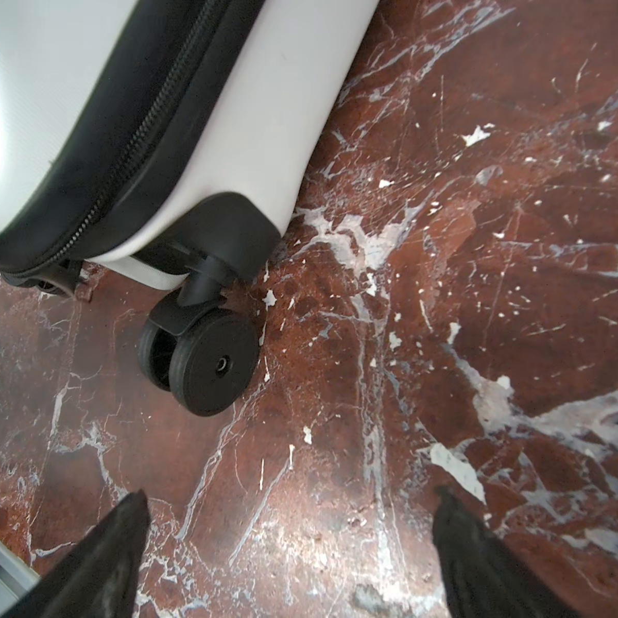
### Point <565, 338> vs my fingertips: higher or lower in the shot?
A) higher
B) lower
A) higher

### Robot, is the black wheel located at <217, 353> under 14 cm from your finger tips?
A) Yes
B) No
A) Yes

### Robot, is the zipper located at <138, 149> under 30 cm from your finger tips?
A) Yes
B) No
A) Yes

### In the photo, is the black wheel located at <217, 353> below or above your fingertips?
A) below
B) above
B) above

